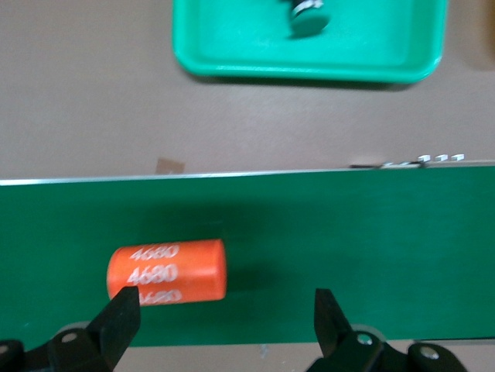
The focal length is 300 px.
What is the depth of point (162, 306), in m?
0.256
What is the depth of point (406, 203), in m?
0.247
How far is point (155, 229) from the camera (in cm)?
24.9
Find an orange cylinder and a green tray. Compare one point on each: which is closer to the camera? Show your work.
Orange cylinder: at (166, 271), depth ≈ 19.8 cm
Green tray: at (232, 66), depth ≈ 28.1 cm
Depths: 19.8 < 28.1
Closer to the camera: orange cylinder
